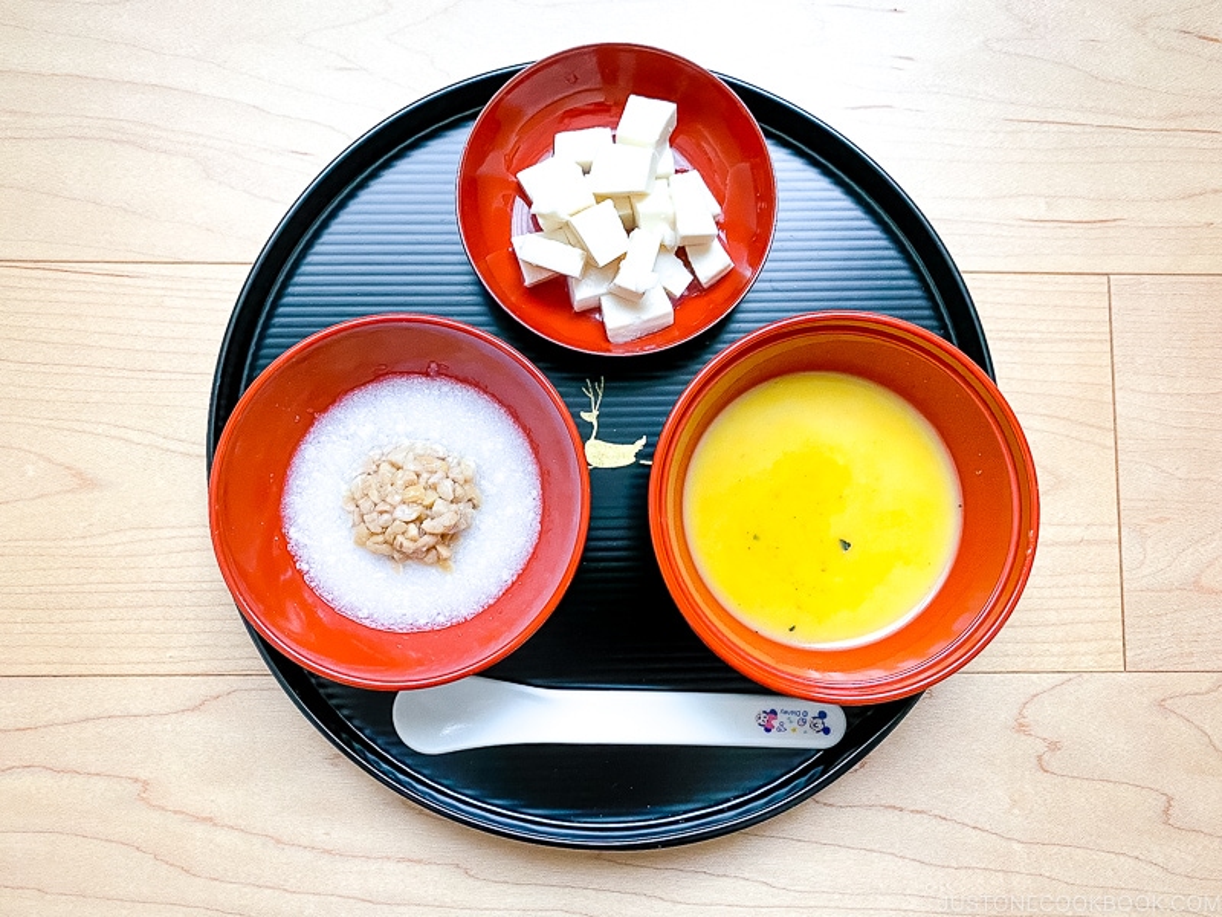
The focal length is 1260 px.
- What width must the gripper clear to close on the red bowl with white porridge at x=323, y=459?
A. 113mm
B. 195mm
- A
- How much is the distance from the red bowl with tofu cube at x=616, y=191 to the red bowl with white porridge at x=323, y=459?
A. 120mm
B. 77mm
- A
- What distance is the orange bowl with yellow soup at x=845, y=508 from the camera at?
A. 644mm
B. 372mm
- B
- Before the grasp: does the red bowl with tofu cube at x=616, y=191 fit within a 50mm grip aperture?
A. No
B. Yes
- A
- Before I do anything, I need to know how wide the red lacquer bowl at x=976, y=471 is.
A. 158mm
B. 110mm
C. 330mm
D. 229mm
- B
